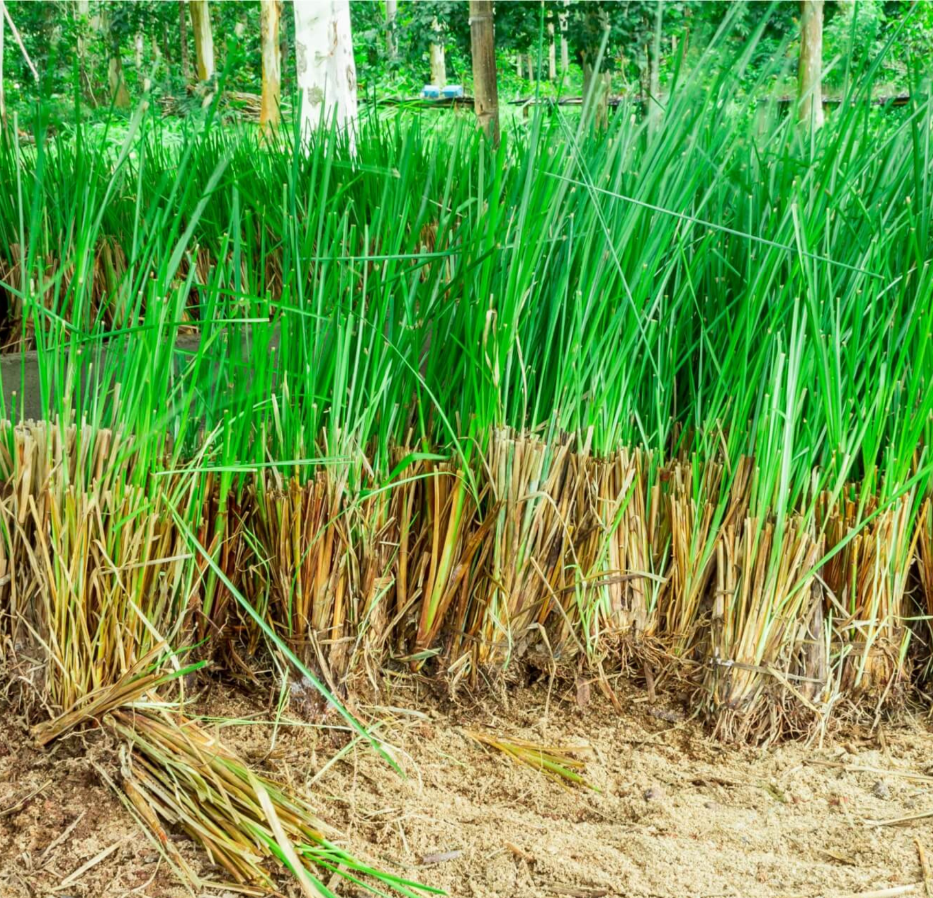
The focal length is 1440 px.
Camera distance of the fallen grass bundle @ column 541, row 757? Answer: Close to 1.28 metres.
Camera distance of the surface at column 205, row 746? Answer: Close to 1.26 metres.
Camera distance of the surface at column 150, row 763? Answer: Close to 1.26 metres.
Camera distance of the surface at column 438, row 659? Answer: Close to 1.29 metres.
